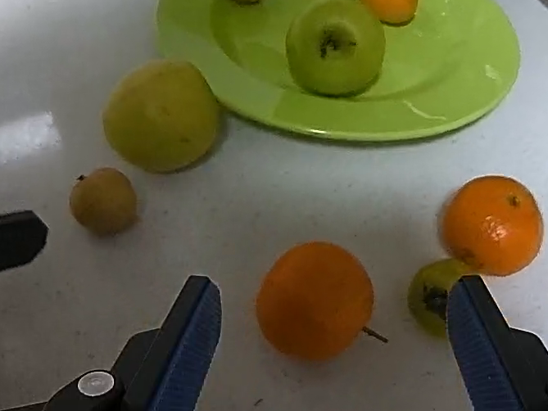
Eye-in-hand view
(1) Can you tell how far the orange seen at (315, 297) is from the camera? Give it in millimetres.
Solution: Looks like 154 mm.
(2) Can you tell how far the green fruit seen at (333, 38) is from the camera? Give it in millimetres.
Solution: Looks like 236 mm.
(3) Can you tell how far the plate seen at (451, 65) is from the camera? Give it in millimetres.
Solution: Looks like 291 mm.
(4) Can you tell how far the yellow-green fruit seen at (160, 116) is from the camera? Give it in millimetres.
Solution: Looks like 194 mm.
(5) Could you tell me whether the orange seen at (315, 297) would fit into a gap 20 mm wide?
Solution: No.
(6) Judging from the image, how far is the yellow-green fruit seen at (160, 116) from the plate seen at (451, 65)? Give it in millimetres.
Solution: Close to 173 mm.
